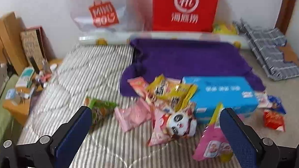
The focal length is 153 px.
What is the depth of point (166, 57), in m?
0.457
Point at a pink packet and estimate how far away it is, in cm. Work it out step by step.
Pixel: (132, 114)
Edges: (130, 105), (139, 126)
Span in the image = √((139 − 130)² + (126 − 105)²) = 23 px
True span ≈ 4.2 cm
Distance = focal length × true span / span in the image = 153 × 4.2 / 23 = 27.9 cm
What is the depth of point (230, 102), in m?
0.254
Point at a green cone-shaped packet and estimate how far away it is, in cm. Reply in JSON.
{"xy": [99, 110], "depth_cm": 25.9}
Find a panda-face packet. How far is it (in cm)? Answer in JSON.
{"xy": [178, 124], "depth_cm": 21.4}
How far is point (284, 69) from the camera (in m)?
0.403
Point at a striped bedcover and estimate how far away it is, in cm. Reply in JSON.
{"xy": [104, 156], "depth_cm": 21.4}
